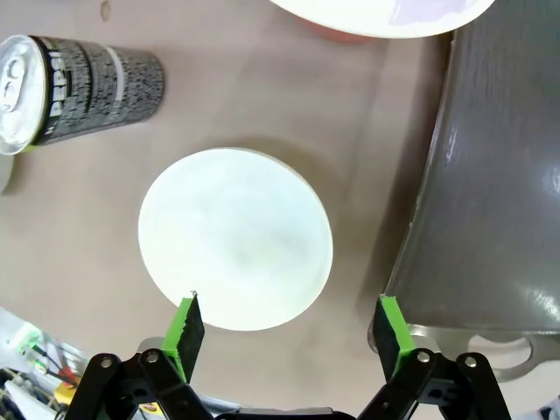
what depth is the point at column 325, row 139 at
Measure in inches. 7.6 inches
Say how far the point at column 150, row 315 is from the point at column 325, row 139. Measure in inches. 8.4 inches
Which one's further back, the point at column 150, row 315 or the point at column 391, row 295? the point at column 150, row 315
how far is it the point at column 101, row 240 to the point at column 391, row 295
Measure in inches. 9.4 inches
